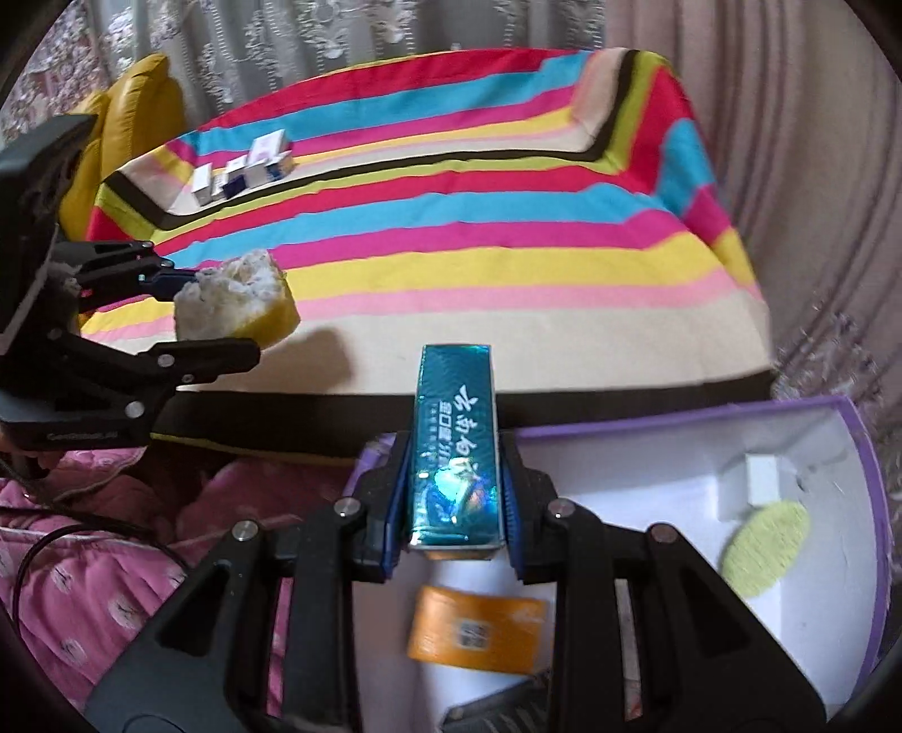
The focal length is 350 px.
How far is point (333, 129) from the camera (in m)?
0.516
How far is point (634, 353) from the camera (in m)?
0.178
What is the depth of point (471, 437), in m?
0.097
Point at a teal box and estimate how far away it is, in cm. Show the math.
Position in the image: (455, 446)
Opposite edges: (412, 449), (499, 449)
Size in the image = 499 - 412 = 87 px
True size ≈ 2.4 cm
Distance from the camera = focal length · true size / size in the image = 350 · 2.4 / 87 = 9.7 cm
